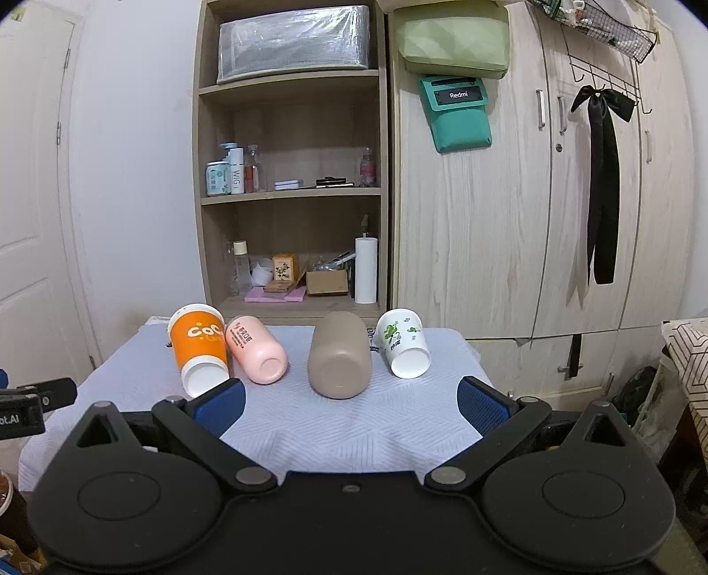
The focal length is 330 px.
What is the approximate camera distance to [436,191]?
2.249ft

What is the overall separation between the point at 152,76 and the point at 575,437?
1530 millimetres

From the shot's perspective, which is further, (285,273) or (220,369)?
(285,273)

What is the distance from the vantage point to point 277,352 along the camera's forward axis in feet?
1.315

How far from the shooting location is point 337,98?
0.854m

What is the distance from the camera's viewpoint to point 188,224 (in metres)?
1.131

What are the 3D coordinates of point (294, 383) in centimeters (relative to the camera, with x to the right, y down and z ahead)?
(-7.0, 9.9, 41.6)

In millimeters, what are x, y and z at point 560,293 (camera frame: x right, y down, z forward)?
(572, -37, 758)

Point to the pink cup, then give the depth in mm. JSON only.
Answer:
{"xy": [257, 352], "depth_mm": 394}

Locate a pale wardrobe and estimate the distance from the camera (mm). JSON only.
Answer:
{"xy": [509, 221], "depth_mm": 699}

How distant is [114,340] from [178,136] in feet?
3.299

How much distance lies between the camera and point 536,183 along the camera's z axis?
2.167 feet

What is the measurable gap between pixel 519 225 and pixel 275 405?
0.672 meters

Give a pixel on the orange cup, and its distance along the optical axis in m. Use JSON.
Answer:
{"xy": [199, 350], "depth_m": 0.371}

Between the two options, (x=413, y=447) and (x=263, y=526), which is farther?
(x=413, y=447)

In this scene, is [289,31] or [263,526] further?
[289,31]

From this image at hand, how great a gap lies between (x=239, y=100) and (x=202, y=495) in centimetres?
102.0

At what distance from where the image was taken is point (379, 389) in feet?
1.326

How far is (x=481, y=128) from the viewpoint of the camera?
603 millimetres

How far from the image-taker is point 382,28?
1.961 ft

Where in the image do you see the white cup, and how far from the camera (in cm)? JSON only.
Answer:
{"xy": [404, 343], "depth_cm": 41.4}

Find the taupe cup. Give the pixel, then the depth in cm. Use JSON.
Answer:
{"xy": [340, 354], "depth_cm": 36.1}
